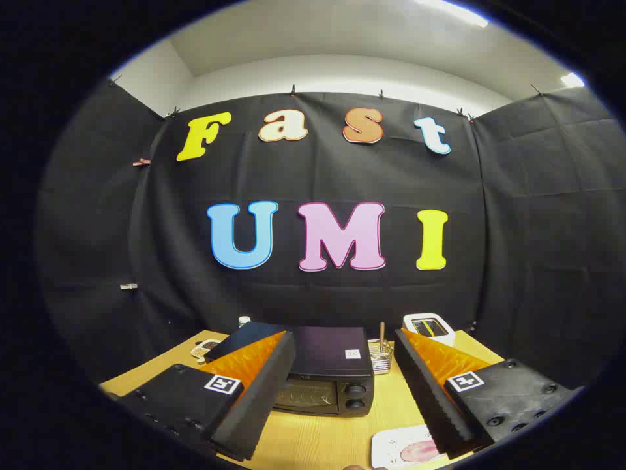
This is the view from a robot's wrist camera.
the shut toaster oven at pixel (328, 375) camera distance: 0.279 m
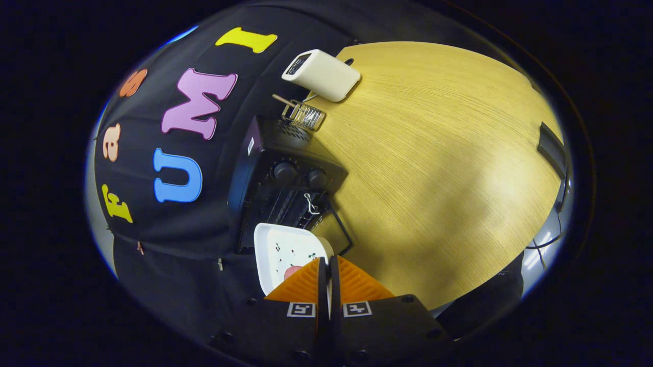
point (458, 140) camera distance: 0.186 m
